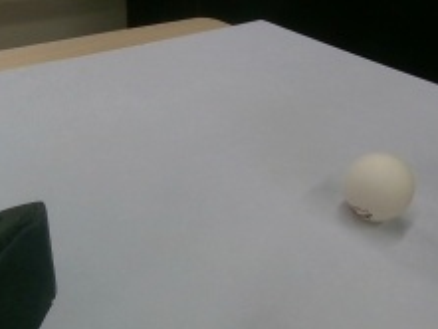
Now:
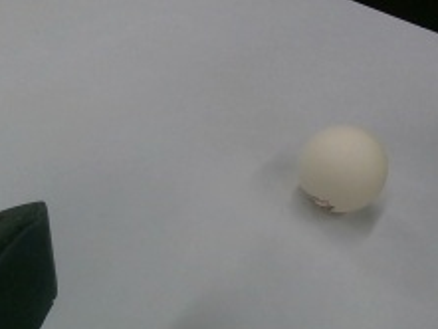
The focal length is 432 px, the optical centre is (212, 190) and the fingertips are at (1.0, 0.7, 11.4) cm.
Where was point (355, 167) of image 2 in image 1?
[388, 184]
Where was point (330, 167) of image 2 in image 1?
[368, 182]
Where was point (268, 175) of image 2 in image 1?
[315, 194]
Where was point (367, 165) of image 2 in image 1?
[398, 183]
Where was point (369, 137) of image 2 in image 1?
[399, 162]
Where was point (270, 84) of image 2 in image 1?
[314, 127]
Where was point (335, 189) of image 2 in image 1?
[372, 200]
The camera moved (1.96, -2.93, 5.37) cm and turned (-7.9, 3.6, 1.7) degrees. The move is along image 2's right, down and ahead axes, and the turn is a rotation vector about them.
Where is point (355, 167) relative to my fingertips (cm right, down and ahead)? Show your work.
Same point in image 1: (388, 184)
Lens distortion: small
Corrected for the turn = (388, 184) rotated by (7.9, -3.6, -1.7) degrees = (358, 120)
Shift in y = 120 - 167 = -47 px
Pixels from centre = 120 - 190 = -70 px
Depth = (focal length * move down - pixels from centre * move ahead) / shift = (432 * (-2.93) - (-70) * 5.37) / (-47) = (-1265.76 - (-375.9)) / (-47) = -889.86 / (-47) = 18.9 cm
Right of the camera = (x - centre x) * depth / focal length = (355 - 212) * 18.9 / 432 = 6.3 cm
Down from the camera = (y - centre y) * depth / focal length = (167 - 190) * 18.9 / 432 = -1.0 cm
Offset = (right, down, depth) - fingertips = (6.3, -1.0, 18.9) - (1.0, 0.7, 11.4) = (5.3, -1.7, 7.5) cm
Is that point where the fingertips would close? no
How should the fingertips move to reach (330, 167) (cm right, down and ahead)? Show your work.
Same point in image 1: (368, 182)
Lens distortion: small
Corrected for the turn = (368, 182) rotated by (7.9, -3.6, -1.7) degrees = (339, 118)
Shift in y = 118 - 167 = -49 px
Pixels from centre = 118 - 190 = -72 px
Depth = (focal length * move down - pixels from centre * move ahead) / shift = (432 * (-2.93) - (-72) * 5.37) / (-49) = (-1265.76 - (-386.64)) / (-49) = -879.12 / (-49) = 17.9 cm
Right of the camera = (x - centre x) * depth / focal length = (330 - 212) * 17.9 / 432 = 4.9 cm
Down from the camera = (y - centre y) * depth / focal length = (167 - 190) * 17.9 / 432 = -1.0 cm
Offset = (right, down, depth) - fingertips = (4.9, -1.0, 17.9) - (1.0, 0.7, 11.4) = (3.9, -1.7, 6.5) cm
Is that point where the fingertips would close? no
